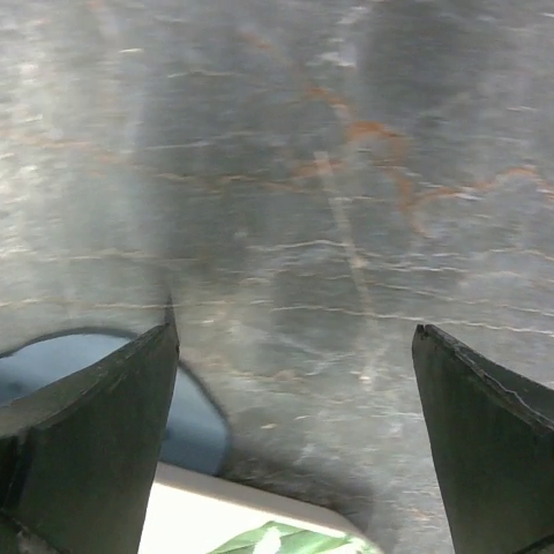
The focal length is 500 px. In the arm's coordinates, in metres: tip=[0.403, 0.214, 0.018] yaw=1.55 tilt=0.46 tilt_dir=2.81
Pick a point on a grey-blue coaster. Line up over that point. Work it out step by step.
Grey-blue coaster: at (21, 372)
Spot straight below the gripper: (289, 320)
Gap right in the picture ≈ -0.084 m
Gap up in the picture ≈ -0.012 m
Picture right, in the arm's axes = (cos(yaw), sin(yaw)) = (cos(1.55), sin(1.55)) = (0.021, 1.000)
Picture up, in the arm's axes = (-sin(yaw), cos(yaw)) = (-1.000, 0.021)
Move = gap right * picture right + gap up * picture up = -0.084 * (0.021, 1.000) + (-0.012) * (-1.000, 0.021) = (0.010, -0.084) m
Target = tip + move = (0.403, 0.214) + (0.010, -0.084) = (0.413, 0.130) m
Distance to move = sqrt(0.010^2 + (-0.084)^2) = 0.085 m
Lined up before the move (within 0.02 m)? 0.085 >= 0.02, so no
